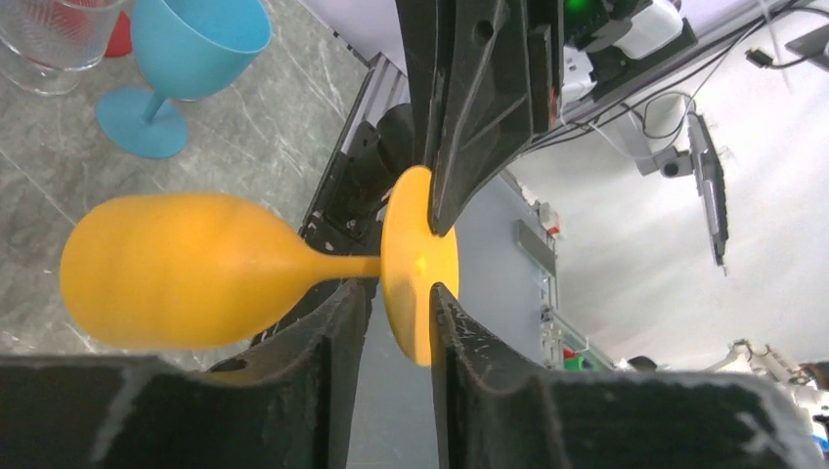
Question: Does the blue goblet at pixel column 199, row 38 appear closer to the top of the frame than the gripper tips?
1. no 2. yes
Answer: 2

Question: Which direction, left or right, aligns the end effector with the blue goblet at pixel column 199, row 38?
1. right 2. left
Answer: 2

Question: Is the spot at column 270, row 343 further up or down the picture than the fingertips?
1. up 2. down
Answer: 2

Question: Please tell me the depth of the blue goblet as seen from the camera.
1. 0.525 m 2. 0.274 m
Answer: 2

